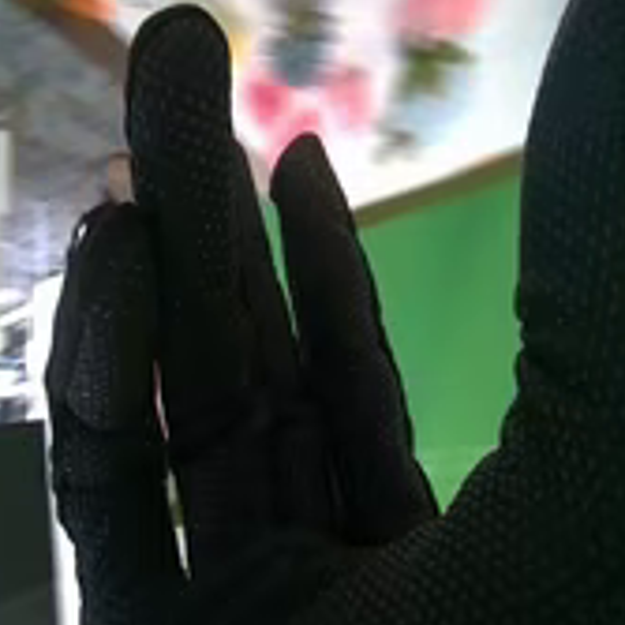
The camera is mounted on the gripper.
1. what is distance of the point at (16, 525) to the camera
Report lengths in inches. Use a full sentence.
Seen from the camera, the point at (16, 525) lies at a depth of 26.1 in.
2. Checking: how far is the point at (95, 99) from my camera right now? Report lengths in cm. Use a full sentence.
From the lens, the point at (95, 99) is about 179.1 cm away.
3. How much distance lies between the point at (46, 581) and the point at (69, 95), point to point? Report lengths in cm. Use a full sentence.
The point at (46, 581) and the point at (69, 95) are 142.8 cm apart.
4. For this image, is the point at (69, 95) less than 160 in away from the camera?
Yes
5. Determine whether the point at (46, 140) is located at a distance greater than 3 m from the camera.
No
